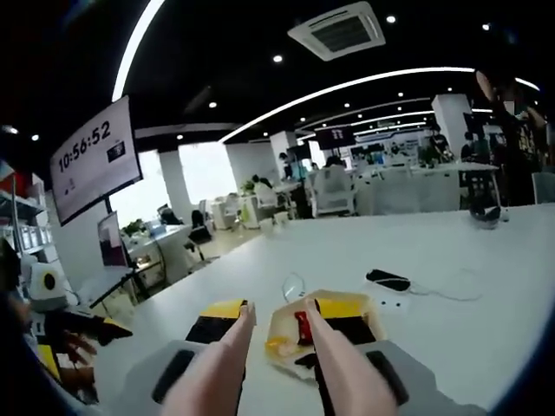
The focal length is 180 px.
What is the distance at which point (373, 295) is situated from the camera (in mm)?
339

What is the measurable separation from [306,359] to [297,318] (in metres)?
0.120

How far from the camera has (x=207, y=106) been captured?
3.304m

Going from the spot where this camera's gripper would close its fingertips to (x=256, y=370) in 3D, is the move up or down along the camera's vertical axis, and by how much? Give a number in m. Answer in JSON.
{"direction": "down", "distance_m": 0.209}

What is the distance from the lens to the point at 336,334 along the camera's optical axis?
67 millimetres

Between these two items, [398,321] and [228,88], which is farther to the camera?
[228,88]

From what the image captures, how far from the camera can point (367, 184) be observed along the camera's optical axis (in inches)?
89.79

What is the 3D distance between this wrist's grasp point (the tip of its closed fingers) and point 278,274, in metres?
0.440

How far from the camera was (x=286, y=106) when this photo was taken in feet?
12.048

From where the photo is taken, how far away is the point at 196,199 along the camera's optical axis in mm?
4832

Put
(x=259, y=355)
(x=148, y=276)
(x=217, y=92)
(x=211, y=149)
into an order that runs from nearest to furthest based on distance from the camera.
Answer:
(x=259, y=355)
(x=148, y=276)
(x=217, y=92)
(x=211, y=149)

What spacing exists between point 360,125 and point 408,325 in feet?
20.526

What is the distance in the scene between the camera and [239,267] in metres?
0.660

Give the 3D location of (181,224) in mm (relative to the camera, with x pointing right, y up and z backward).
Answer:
(-2432, -216, -4042)

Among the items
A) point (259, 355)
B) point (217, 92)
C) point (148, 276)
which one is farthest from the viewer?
point (217, 92)

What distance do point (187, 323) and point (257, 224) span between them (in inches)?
144.57

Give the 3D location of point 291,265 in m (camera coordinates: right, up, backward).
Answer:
(0.035, -0.164, -0.583)

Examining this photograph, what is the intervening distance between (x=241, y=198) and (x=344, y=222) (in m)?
3.514

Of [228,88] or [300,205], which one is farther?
[300,205]

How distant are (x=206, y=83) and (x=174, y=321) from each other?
3508 mm

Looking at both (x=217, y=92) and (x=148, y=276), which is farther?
(x=217, y=92)

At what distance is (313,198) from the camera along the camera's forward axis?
2.232m

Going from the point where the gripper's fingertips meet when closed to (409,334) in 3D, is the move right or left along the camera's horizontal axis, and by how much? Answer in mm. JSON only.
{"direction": "right", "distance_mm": 208}

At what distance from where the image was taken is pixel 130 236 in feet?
6.444

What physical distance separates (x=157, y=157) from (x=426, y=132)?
7.816m

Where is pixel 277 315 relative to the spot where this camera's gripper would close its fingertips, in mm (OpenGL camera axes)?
(-19, -146, -205)

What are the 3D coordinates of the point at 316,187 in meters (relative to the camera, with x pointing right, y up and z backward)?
(0.430, 0.338, -2.210)
